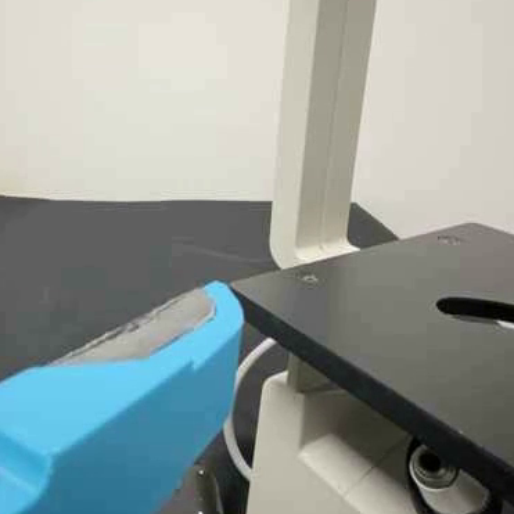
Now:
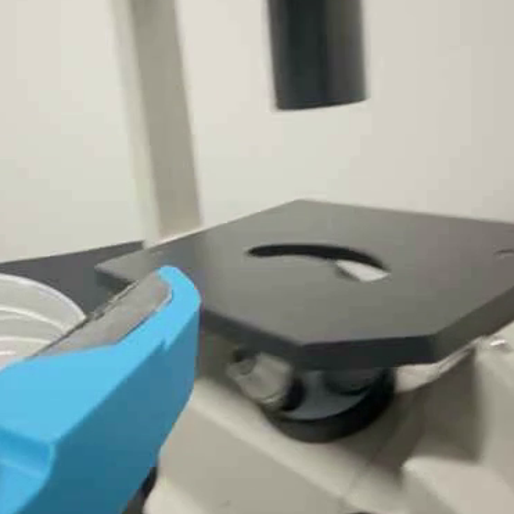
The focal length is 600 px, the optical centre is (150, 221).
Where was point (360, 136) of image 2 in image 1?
[473, 125]
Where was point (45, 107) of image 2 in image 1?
[127, 41]
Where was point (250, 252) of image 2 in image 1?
[439, 304]
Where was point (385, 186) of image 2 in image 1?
[488, 184]
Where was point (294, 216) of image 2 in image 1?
[478, 254]
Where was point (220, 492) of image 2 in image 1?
out of view
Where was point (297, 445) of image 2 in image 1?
out of view
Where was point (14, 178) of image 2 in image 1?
[82, 114]
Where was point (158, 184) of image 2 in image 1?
[308, 186]
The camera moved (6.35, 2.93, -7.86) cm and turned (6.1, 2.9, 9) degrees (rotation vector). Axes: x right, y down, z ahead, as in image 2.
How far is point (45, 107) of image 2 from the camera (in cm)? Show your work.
In image 1: (127, 41)
Lens distortion: small
Corrected for the turn = (127, 41) rotated by (-6.1, -2.9, -9) degrees = (75, 116)
Disparity in x = 75 - 45 = 30 px
Pixels from centre = 75 - 150 = -75 px
Depth = (focal length * move right - pixels from centre * move ahead) / disparity = (600 * 6.35 - (-75) * (-7.86)) / 30 = (3810 - 589.5) / 30 = 3220.5 / 30 = 107.3 cm
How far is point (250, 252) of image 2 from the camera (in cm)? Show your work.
In image 1: (439, 304)
Lens distortion: small
Corrected for the turn = (439, 304) rotated by (-6.1, -2.9, -9) degrees = (421, 323)
Disparity in x = 421 - 250 = 171 px
Pixels from centre = 421 - 150 = 271 px
Depth = (focal length * move right - pixels from centre * move ahead) / disparity = (600 * 6.35 - 271 * (-7.86)) / 171 = (3810 - (-2130.06)) / 171 = 5940.06 / 171 = 34.7 cm
